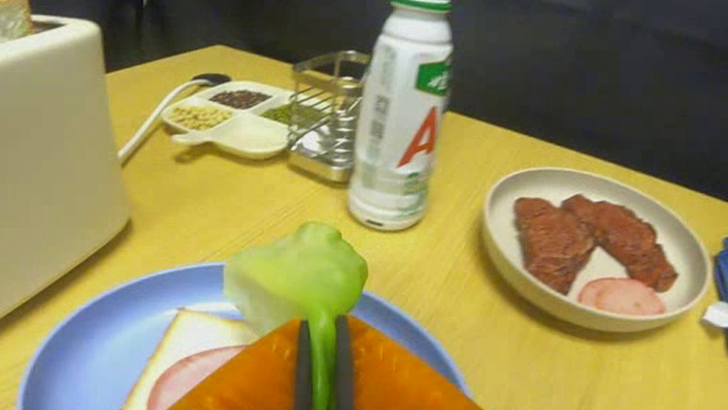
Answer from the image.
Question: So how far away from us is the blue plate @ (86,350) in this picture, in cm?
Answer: I'd say 18.3cm.

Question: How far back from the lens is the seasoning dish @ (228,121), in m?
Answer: 0.439m, roughly.

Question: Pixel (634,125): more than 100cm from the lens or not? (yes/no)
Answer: no

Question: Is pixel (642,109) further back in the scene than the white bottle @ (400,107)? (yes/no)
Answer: yes

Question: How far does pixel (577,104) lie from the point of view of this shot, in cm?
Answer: I'd say 54.0cm.

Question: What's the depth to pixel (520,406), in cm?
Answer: Estimated at 20.9cm.

